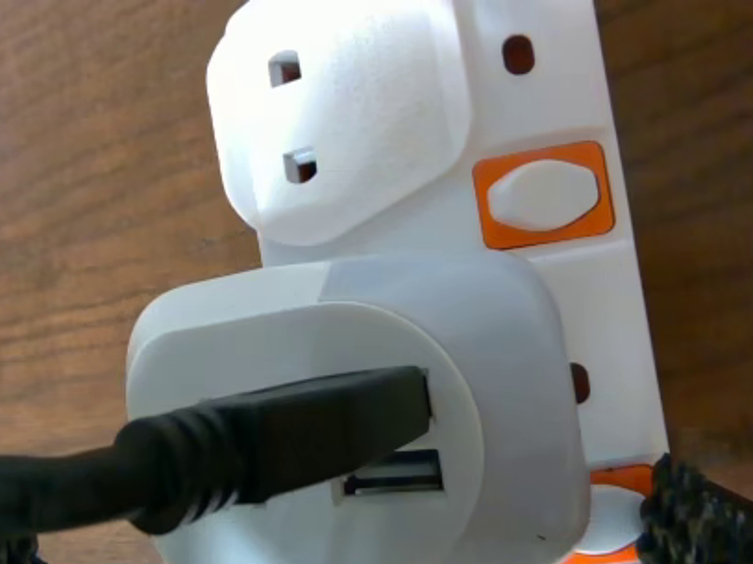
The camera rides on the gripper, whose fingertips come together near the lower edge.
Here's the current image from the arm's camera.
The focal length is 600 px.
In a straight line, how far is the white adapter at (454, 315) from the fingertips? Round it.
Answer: 5 cm
